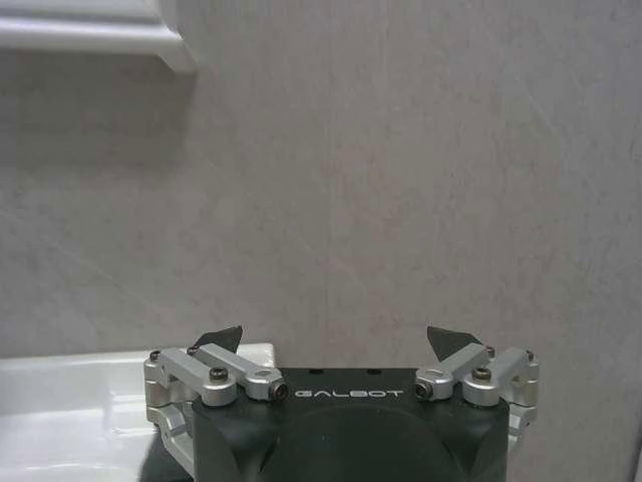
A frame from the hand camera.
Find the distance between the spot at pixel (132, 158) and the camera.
18.9 inches

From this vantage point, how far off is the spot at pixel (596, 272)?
24.3 inches

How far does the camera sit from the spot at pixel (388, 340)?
23.6 inches

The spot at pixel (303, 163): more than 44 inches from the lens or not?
No

